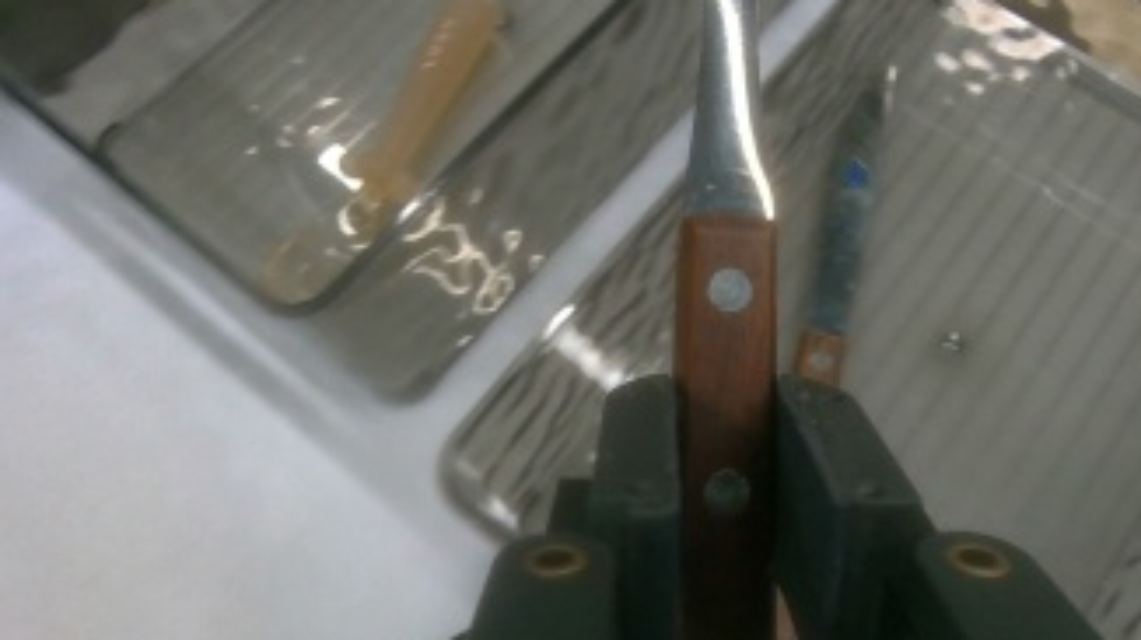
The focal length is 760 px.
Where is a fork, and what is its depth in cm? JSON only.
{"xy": [722, 333], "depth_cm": 8.9}
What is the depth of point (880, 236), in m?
0.251
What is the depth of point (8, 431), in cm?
22.8
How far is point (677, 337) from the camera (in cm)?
9.1
